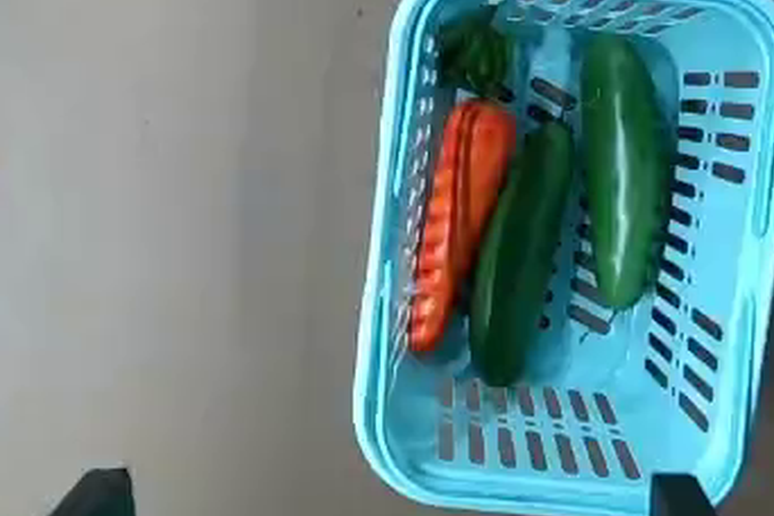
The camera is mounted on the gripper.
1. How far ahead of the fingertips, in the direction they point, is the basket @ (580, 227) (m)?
0.422
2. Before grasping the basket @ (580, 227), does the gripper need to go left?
No
